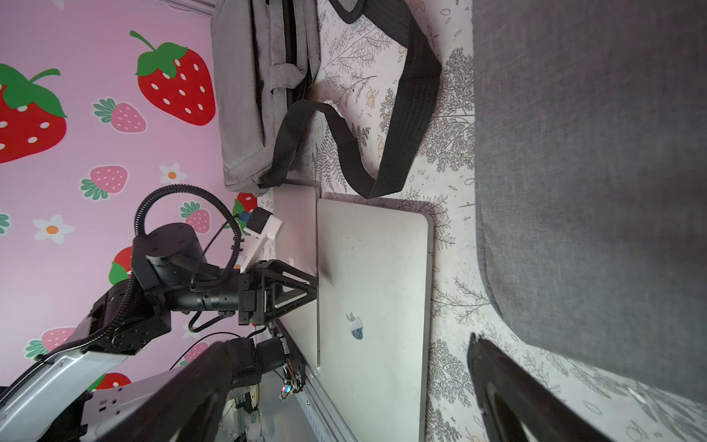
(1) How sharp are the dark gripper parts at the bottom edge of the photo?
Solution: They are blurry and out of focus.
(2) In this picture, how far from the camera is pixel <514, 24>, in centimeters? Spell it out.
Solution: Thirteen centimetres
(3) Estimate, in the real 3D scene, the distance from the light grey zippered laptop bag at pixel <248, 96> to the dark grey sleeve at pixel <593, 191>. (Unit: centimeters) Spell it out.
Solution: Forty-eight centimetres
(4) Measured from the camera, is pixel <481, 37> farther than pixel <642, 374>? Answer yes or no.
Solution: Yes
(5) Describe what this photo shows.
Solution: A closed silver laptop lies on a white cloth with a leafy pattern, next to a grey bag with a dark strap and a large piece of grey fabric. A robot arm with a black gripper reaches in beside the laptop. Behind it is a pink surface decorated with strawberries and white flowers.
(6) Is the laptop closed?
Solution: Yes, it's closed.
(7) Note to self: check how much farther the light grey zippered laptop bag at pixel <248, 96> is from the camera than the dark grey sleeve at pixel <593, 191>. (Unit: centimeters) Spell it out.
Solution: Thirty-three centimetres
